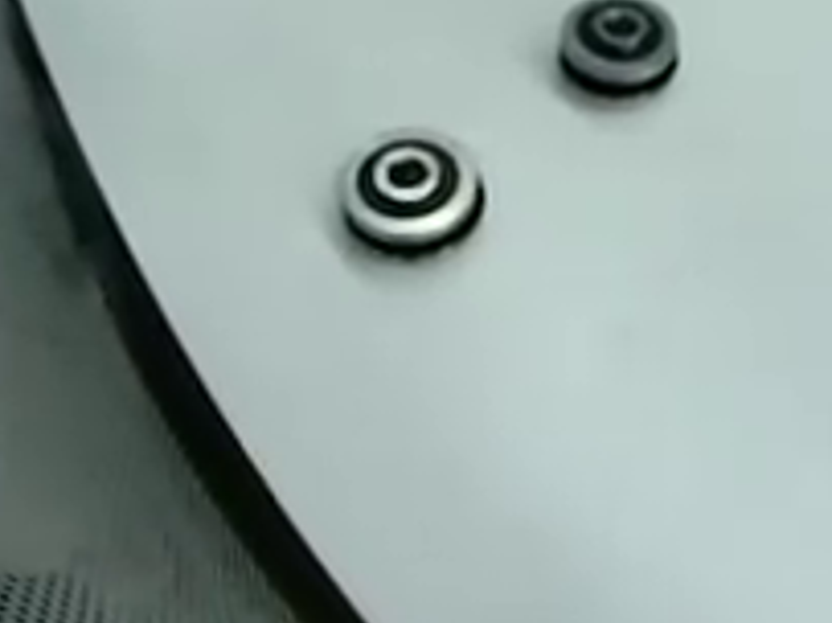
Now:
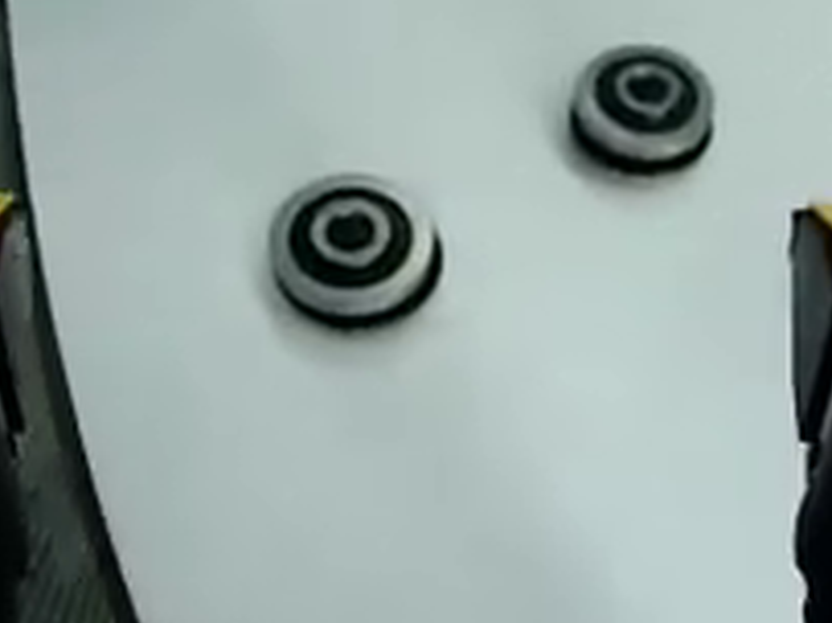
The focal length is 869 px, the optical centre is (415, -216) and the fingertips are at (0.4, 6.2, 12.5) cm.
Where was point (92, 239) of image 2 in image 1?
[173, 208]
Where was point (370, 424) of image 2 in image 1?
[440, 335]
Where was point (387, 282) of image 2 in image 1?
[442, 212]
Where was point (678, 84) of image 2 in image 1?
[644, 21]
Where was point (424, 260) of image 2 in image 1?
[470, 191]
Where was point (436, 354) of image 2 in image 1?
[490, 269]
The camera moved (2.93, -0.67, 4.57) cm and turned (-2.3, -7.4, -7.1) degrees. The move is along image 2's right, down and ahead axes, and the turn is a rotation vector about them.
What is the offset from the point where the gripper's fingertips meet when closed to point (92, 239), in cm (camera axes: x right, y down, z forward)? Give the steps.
In image 1: (173, 208)
Lens distortion: large, but it has little effect on this depth
With the camera's turn undone = (173, 208) rotated by (2.3, 7.4, 7.1) degrees = (248, 129)
Shift in x = 248 − 92 = 156 px
Pixels from centre = 248 − 415 = -167 px
Depth = (focal length × move right − pixels from centre × move ahead) ÷ shift = (869 × 2.93 − (-167) × 4.57) ÷ 156 = (2546.17 − (-763.19)) ÷ 156 = 3309.36 ÷ 156 = 21.2 cm
Right of the camera ≈ -9.3 cm
Down from the camera ≈ 13.0 cm
From the fingertips = (right, down, depth) − fingertips = (-9.3, 13.0, 21.2) − (0.4, 6.2, 12.5) = (-9.7, 6.8, 8.7) cm
Between the fingers? no
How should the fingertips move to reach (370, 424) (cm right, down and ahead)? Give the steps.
In image 1: (440, 335)
Lens distortion: too large to triangulate
Depth ≈ 16.4 cm
Right of the camera ≈ -1.1 cm
Down from the camera ≈ 15.0 cm
From the fingertips = (right, down, depth) − fingertips = (-1.1, 15.0, 16.4) − (0.4, 6.2, 12.5) = (-1.5, 8.8, 3.9) cm
Between the fingers? no
